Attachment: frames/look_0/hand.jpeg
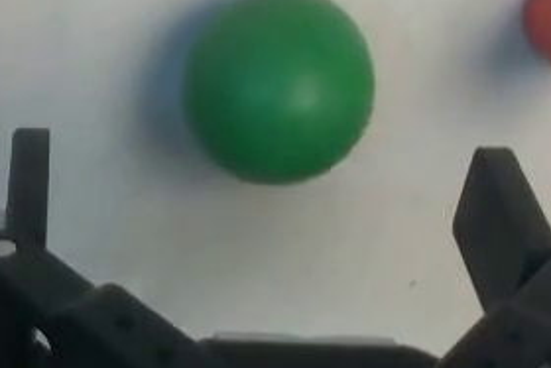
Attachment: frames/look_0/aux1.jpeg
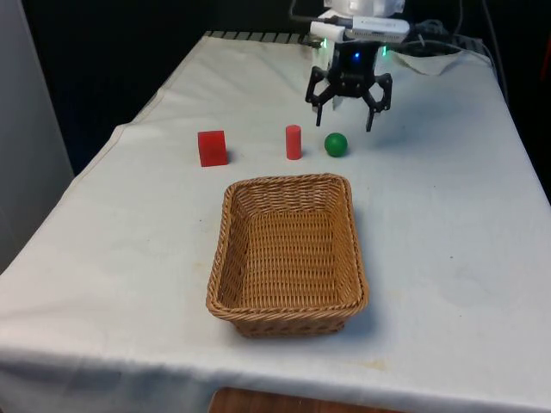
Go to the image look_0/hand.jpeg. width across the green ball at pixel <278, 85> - 43 millimetres
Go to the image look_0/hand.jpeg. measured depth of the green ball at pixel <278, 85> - 258 millimetres
